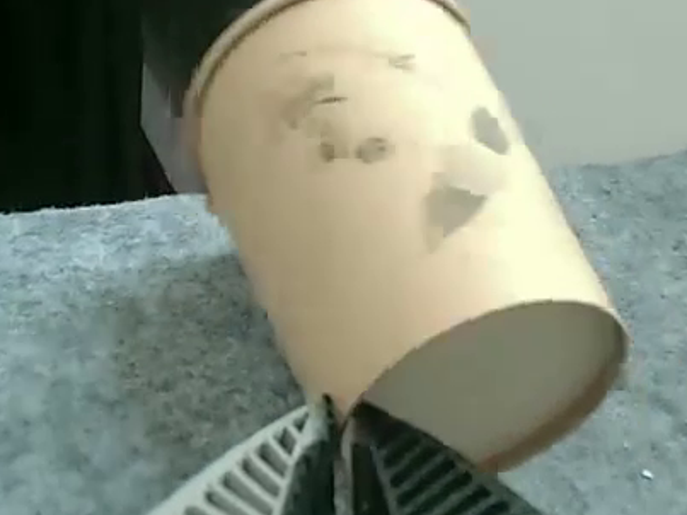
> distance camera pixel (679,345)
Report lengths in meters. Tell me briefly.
0.193 metres.
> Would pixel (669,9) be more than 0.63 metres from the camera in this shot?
no
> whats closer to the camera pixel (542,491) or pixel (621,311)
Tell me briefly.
It's pixel (542,491).
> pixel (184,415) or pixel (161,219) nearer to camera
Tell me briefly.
Pixel (184,415) is closer to the camera.
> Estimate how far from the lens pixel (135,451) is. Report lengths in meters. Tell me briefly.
The camera is 0.139 metres from pixel (135,451).
